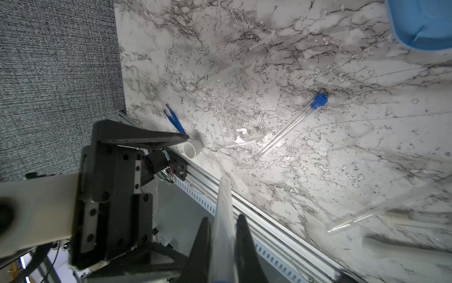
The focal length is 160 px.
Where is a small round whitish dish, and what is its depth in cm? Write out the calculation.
Pixel: (193, 145)
Endpoints: (185, 154), (200, 141)
Apparent size = √((200 - 185)² + (154 - 141)²) = 20 px
Physical size ≈ 5.0 cm
Depth = focal length · physical size / apparent size = 160 · 5.0 / 20 = 40.0 cm
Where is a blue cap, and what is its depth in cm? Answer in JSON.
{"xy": [320, 100], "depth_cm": 22.4}
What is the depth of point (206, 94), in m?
0.360
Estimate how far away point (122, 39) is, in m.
0.500
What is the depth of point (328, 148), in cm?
24.7
